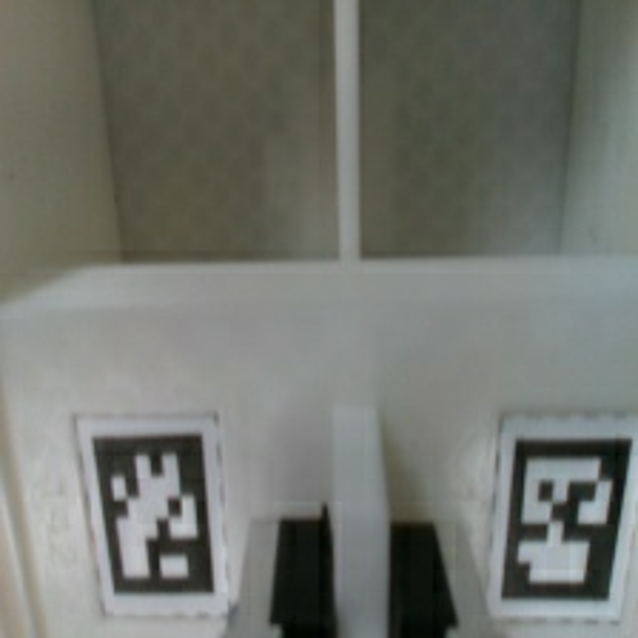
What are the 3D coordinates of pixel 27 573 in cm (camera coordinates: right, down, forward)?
(-5.0, 2.5, 7.6)

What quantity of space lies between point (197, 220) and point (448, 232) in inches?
2.81

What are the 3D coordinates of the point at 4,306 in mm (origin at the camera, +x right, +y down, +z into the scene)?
(-48, -1, 68)

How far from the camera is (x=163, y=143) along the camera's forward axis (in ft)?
0.406

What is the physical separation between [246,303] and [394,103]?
2.73 inches

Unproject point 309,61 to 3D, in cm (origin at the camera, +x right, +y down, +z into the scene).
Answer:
(-0.4, -3.8, 11.9)

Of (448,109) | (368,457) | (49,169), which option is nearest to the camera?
(368,457)

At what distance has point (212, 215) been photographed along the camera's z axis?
0.128 metres

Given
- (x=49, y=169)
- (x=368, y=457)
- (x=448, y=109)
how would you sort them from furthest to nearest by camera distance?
(x=448, y=109) → (x=49, y=169) → (x=368, y=457)

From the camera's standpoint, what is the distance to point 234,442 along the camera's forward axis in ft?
0.234

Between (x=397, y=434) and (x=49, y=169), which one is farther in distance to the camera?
(x=49, y=169)

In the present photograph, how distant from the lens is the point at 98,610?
78mm

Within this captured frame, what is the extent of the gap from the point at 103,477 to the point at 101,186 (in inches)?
2.45

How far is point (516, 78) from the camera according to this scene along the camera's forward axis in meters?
0.119

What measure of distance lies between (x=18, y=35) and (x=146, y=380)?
5.3 centimetres

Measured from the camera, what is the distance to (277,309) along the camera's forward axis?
0.067 metres

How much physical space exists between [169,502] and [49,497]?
0.064ft

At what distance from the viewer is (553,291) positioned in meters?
0.066

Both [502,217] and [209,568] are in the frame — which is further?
[502,217]

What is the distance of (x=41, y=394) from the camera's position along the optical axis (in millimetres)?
70

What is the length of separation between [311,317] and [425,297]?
0.67 inches

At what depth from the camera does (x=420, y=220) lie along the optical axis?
127 mm

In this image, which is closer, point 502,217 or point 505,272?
point 505,272
